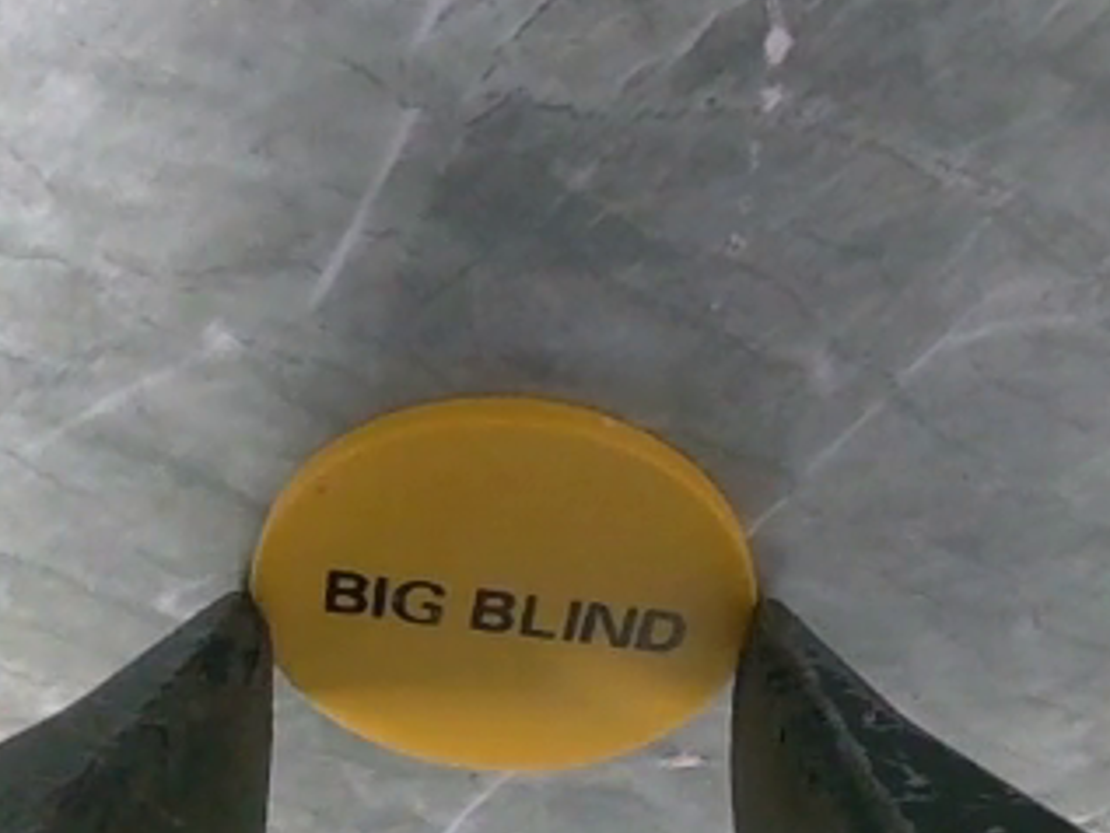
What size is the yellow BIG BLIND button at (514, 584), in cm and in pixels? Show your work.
True size ≈ 4.7 cm
Edge pixels: (250, 584), (754, 584)
Size in pixels = 754 - 250 = 504 px
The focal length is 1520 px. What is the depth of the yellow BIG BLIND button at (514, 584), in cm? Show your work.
Distance from the camera = focal length × true size / size in pixels = 1520 × 4.7 / 504 = 14.2 cm
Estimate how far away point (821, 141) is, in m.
0.12
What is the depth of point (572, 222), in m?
0.12
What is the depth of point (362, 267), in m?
0.12
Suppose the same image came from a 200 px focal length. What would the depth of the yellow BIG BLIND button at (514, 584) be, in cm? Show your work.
Distance from the camera = focal length × true size / size in pixels = 200 × 4.7 / 504 = 1.9 cm
